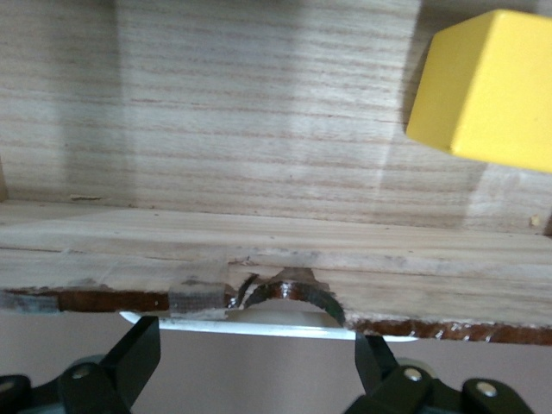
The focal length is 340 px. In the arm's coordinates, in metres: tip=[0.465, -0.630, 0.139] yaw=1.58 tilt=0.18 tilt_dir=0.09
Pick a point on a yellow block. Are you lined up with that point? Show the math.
Yellow block: pixel (481, 108)
Going straight down, the gripper lands at: (258, 328)
Offset right in the image ≈ 0.084 m
Offset up in the image ≈ 0.105 m
Image right, in the arm's axes = (cos(yaw), sin(yaw)) = (cos(1.58), sin(1.58)) = (-0.009, 1.000)
Image up, in the arm's axes = (-sin(yaw), cos(yaw)) = (-1.000, -0.009)
Move = offset right · image right + offset up · image up = 0.084 · (-0.009, 1.000) + 0.105 · (-1.000, -0.009) = (-0.106, 0.083) m
Target = tip + move = (0.465, -0.630) + (-0.106, 0.083) = (0.359, -0.547) m
Distance to move = √((-0.106)² + 0.083²) = 0.135 m
Lined up (within 0.02 m)? 0.135 ≥ 0.02, so no
